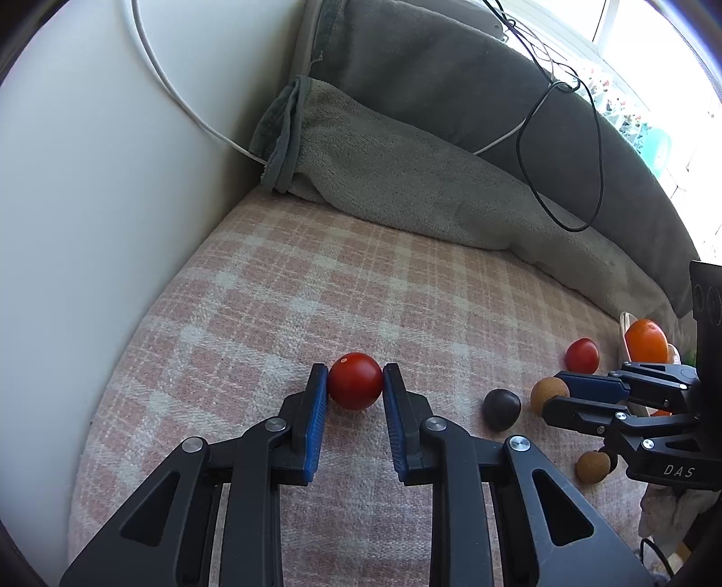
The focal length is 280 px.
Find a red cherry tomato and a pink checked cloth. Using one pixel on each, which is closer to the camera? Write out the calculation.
Red cherry tomato: at (354, 381), depth ≈ 11.2 cm
Pink checked cloth: at (279, 289), depth ≈ 15.8 cm
Comparison: 11.2 < 15.8
Closer: red cherry tomato
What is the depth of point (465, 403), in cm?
13.9
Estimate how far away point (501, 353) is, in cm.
17.1
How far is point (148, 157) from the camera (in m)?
0.095
